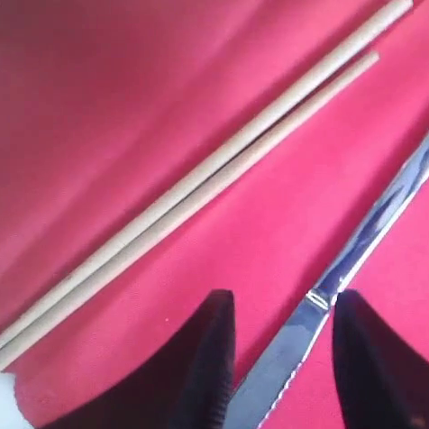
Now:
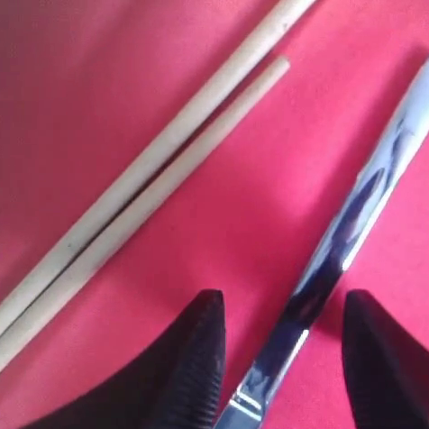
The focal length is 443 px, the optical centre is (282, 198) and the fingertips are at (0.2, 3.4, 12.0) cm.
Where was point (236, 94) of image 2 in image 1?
[334, 77]
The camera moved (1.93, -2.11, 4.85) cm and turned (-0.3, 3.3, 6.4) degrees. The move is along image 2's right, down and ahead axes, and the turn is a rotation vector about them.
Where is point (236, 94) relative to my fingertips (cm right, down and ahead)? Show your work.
Same point in image 1: (334, 77)
Lens distortion: small
Corrected for the turn = (334, 77) rotated by (0.3, -3.3, -6.4) degrees = (295, 71)
Disparity in x = 295 - 236 = 59 px
Pixels from centre = 295 - 282 = 13 px
Depth = (focal length × move right - pixels from centre × move ahead) / disparity = (443 × 1.93 - 13 × 4.85) / 59 = (854.99 - 63.05) / 59 = 791.94 / 59 = 13.4 cm
Right of the camera = (x - centre x) × depth / focal length = (236 - 282) × 13.4 / 443 = -1.4 cm
Down from the camera = (y - centre y) × depth / focal length = (94 - 198) × 13.4 / 443 = -3.1 cm
Offset = (right, down, depth) - fingertips = (-1.4, -3.1, 13.4) - (0.2, 3.4, 12.0) = (-1.6, -6.5, 1.4) cm
Between the fingers? no
